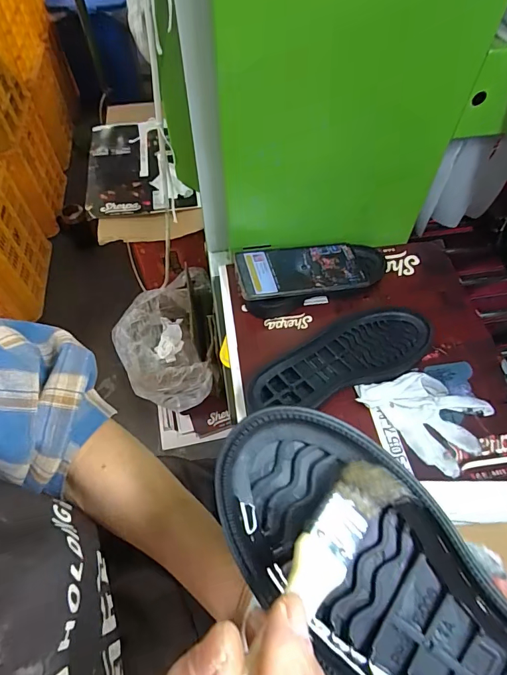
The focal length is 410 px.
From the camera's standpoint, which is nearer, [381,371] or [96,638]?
[96,638]

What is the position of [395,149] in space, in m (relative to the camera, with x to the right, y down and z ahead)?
(0.170, -0.225, 0.486)

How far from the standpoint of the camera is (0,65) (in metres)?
1.473

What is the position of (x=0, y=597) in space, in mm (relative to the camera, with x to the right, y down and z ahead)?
(-92, 94, 147)

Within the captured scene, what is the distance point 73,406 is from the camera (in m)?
0.283

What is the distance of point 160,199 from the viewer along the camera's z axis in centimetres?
126.3

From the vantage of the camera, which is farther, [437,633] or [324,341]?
[324,341]

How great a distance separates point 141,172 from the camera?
1.326 metres

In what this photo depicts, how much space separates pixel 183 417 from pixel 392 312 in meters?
0.898

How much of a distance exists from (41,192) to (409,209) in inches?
61.54

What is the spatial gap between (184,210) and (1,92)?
87.8cm

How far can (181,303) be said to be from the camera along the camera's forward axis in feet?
4.437

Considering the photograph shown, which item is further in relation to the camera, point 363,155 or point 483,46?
point 363,155

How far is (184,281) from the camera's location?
51.47 inches

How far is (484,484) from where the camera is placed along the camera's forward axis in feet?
1.355

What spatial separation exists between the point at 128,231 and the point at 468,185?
90.6 centimetres

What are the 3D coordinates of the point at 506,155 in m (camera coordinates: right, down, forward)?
(0.336, -0.242, 0.541)

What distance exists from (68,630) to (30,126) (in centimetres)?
192.9

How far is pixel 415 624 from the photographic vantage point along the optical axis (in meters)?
0.190

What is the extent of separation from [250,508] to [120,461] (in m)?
0.138

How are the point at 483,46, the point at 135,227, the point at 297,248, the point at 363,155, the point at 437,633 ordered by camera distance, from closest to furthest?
the point at 437,633 → the point at 483,46 → the point at 363,155 → the point at 297,248 → the point at 135,227

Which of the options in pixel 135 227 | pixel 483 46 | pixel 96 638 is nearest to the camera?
pixel 96 638

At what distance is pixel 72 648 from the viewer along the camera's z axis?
0.196 meters
